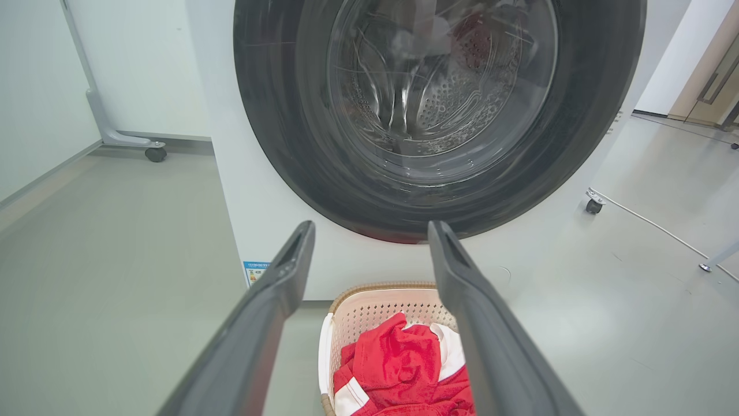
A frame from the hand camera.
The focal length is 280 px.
Is the distance from the camera to the basket at [370, 303] greater than the distance to the spot at [280, 176]?
Yes.

Which is at less depth: the spot at [614, 277] or the spot at [386, 317]?
spot at [386, 317]

The spot at [567, 200] is less than 20 cm from camera, true?
No.

Farther one, the spot at [71, 207] or the spot at [458, 379]?
spot at [71, 207]

From the viewpoint of this shot, is the spot at [670, 245] under 57 cm away?
No.

The basket at [370, 303] and the spot at [614, 277]: distance? Give it in cm.
86.0

